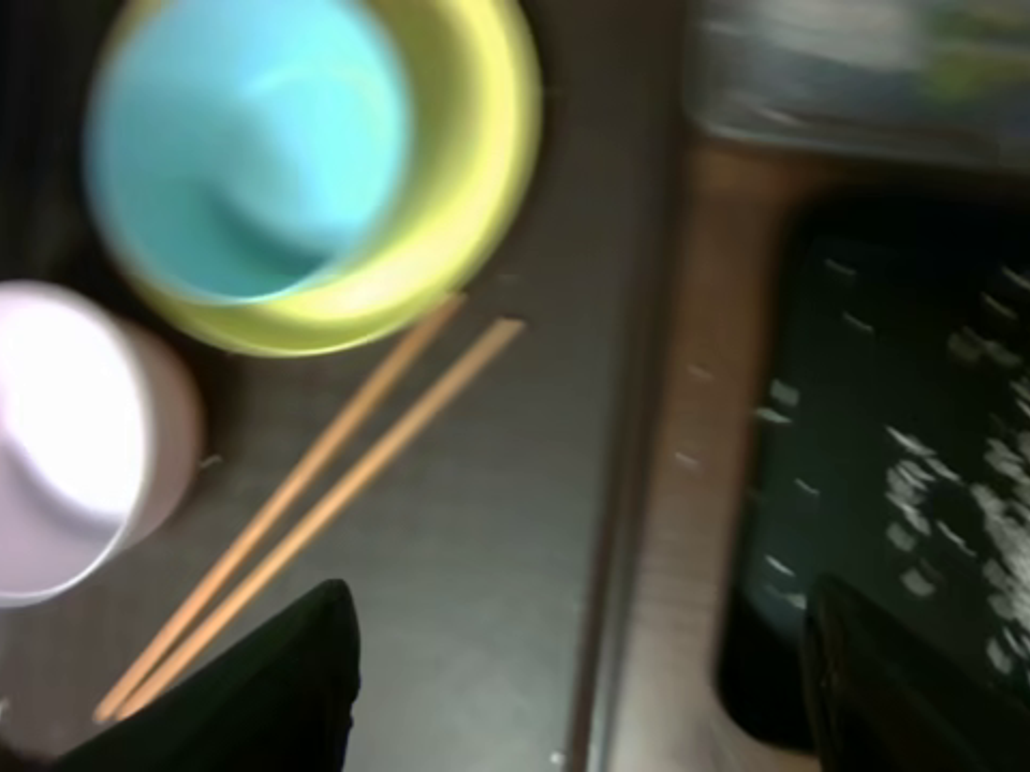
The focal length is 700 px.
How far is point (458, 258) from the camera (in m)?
0.274
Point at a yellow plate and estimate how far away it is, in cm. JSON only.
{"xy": [466, 43], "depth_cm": 27.2}
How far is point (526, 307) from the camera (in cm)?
27.7
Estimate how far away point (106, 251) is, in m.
0.305
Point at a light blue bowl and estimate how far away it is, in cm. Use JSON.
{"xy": [252, 104], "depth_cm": 28.9}
